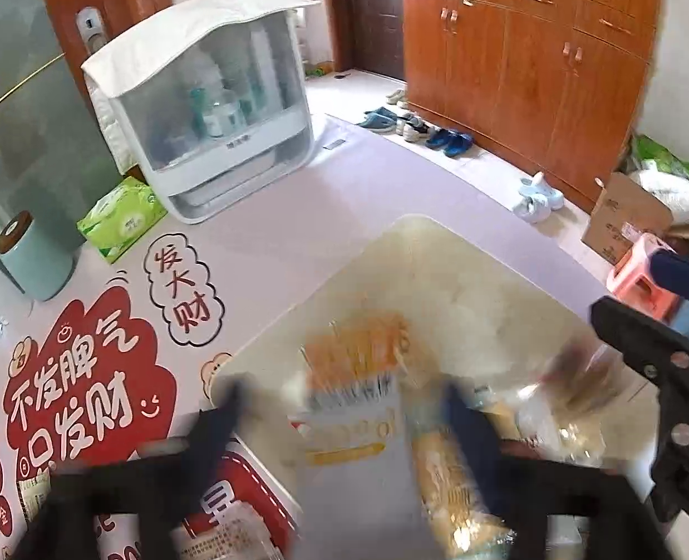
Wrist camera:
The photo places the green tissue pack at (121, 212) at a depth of 435 mm.
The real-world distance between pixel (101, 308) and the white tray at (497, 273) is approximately 499 mm.
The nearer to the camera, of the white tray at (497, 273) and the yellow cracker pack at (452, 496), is the yellow cracker pack.
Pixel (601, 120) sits 1082 mm from the camera.
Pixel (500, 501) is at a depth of 61 mm.
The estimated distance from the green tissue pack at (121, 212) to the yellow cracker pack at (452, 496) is 545 mm.
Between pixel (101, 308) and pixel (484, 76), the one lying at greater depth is pixel (484, 76).
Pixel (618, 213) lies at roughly 1073 mm from the camera.
